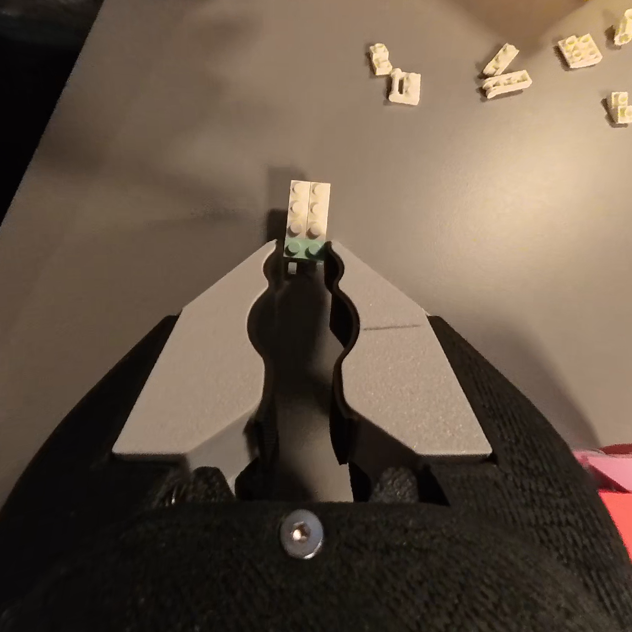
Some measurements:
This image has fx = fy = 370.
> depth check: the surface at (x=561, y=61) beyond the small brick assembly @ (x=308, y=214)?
Yes.
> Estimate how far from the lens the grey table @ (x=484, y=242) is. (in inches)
6.3 inches or so.
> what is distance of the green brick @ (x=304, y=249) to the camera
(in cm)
The depth is 14.3 centimeters.
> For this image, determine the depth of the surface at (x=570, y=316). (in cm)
15.7 centimeters or so.
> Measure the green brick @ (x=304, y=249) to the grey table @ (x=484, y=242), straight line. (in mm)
It's about 80 millimeters.
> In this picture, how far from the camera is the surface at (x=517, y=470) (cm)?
It's about 6.6 centimeters away.
